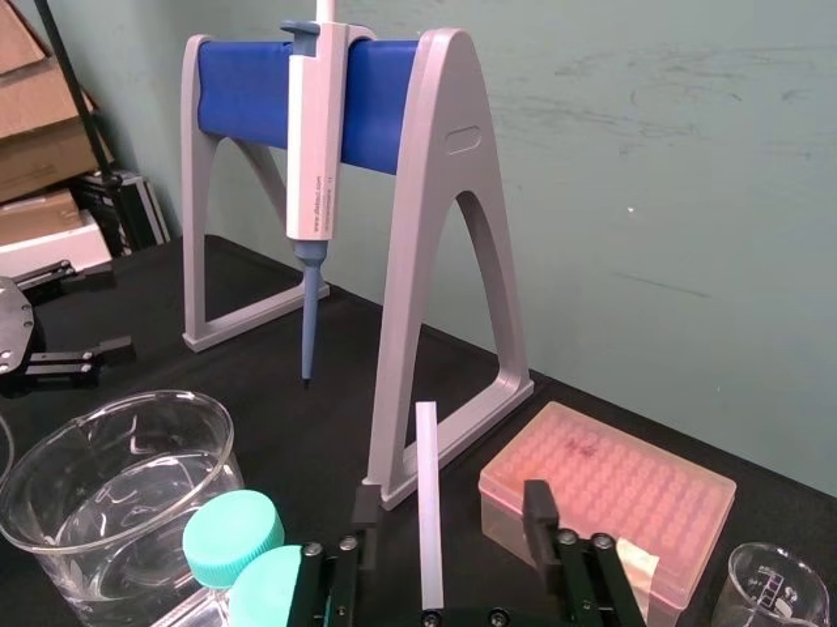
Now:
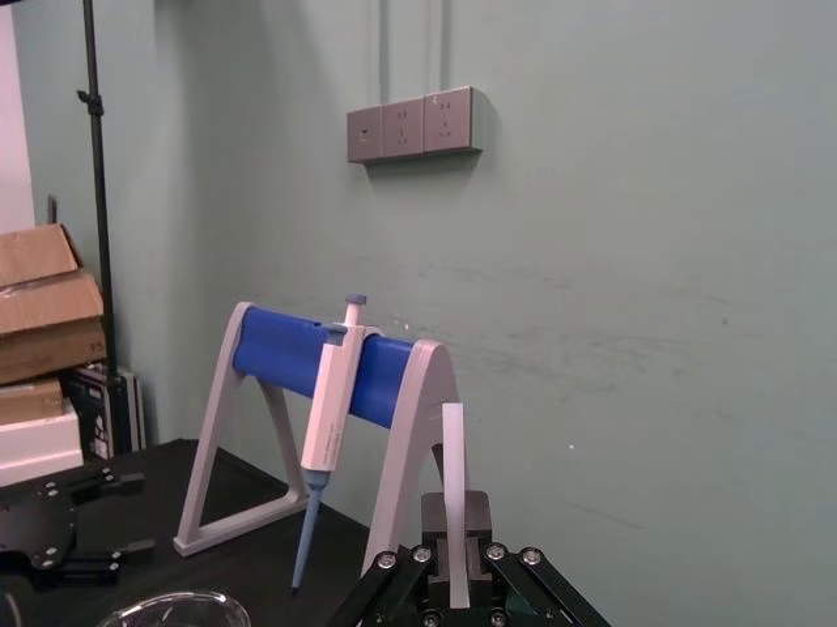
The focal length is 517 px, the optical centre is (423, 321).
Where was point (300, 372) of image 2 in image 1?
[275, 117]
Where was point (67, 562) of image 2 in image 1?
[30, 365]
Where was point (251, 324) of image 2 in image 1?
[209, 64]
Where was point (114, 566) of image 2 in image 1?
[86, 367]
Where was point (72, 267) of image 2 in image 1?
[38, 56]
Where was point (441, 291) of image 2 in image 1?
[466, 21]
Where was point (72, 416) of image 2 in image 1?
[93, 226]
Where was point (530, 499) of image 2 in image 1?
[578, 274]
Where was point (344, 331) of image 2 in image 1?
[316, 31]
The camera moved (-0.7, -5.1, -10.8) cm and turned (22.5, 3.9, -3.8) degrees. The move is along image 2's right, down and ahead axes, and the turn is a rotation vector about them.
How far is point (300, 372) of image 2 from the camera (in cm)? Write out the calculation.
In image 1: (275, 117)
Lens distortion: small
Corrected for the turn = (275, 117) rotated by (-22.5, -3.9, 3.8) degrees = (255, 318)
Parallax in y = 318 − 372 = -54 px
Pixels from centre = 318 − 321 = -3 px
Depth = (focal length × move down − pixels from centre × move ahead) / parallax = (517 × (-5.1) − (-3) × (-10.8)) / (-54) = (-2636.7 − 32.4) / (-54) = -2669.1 / (-54) = 49.4 cm
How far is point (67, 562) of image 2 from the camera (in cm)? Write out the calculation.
In image 1: (30, 365)
Lens distortion: small
Corrected for the turn = (30, 365) rotated by (-22.5, -3.9, 3.8) degrees = (-89, 564)
Parallax in x = -89 − 67 = -156 px
Pixels from centre = -89 − 423 = -512 px
Depth = (focal length × move right − pixels from centre × move ahead) / parallax = (517 × (-0.7) − (-512) × (-10.8)) / (-156) = (-361.9 − 5529.6) / (-156) = -5891.5 / (-156) = 37.8 cm
